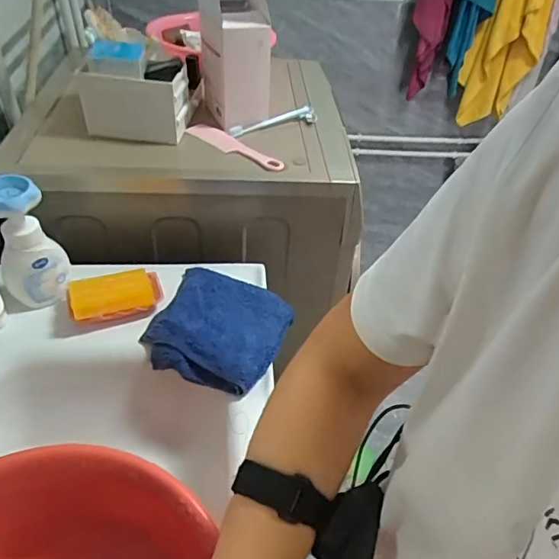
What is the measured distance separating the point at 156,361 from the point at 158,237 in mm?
260

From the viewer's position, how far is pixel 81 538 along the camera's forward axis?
1.804 feet

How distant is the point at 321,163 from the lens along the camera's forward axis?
1.023 m

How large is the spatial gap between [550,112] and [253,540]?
0.294 m

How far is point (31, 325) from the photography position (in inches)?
28.76

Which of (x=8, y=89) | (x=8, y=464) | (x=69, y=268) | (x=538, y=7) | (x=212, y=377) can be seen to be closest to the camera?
(x=8, y=464)

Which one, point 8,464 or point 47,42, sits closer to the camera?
point 8,464

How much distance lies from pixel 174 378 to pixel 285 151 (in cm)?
50.3

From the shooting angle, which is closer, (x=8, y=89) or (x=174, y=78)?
(x=174, y=78)

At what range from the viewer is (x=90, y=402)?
718mm

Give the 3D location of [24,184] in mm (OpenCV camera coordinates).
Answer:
(-321, -121, 648)

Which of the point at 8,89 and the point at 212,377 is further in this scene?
the point at 8,89

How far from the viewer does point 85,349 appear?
0.718m

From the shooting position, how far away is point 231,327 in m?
0.716

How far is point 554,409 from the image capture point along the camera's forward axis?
0.705 ft

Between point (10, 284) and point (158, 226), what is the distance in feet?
0.800

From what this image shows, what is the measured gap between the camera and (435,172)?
2.506m

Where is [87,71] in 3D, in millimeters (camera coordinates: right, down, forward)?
(-299, -325, 793)

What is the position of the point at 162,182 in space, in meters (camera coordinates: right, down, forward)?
(-0.190, -0.159, 0.823)

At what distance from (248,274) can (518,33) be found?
6.055 ft

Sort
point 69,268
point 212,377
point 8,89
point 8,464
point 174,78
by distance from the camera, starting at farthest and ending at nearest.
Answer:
point 8,89, point 174,78, point 69,268, point 212,377, point 8,464

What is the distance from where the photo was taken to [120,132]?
2.853 feet

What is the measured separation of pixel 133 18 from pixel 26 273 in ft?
4.302
